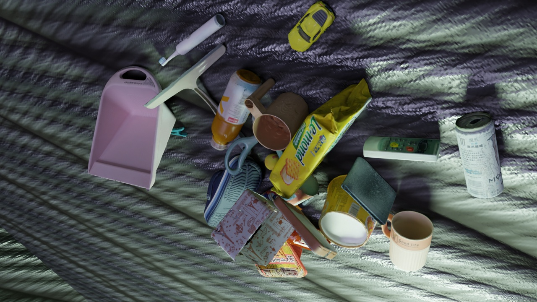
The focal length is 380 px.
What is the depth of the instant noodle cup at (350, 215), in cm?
84.4
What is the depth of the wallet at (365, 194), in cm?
79.0
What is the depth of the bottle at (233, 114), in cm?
83.6
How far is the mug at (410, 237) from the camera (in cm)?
84.1
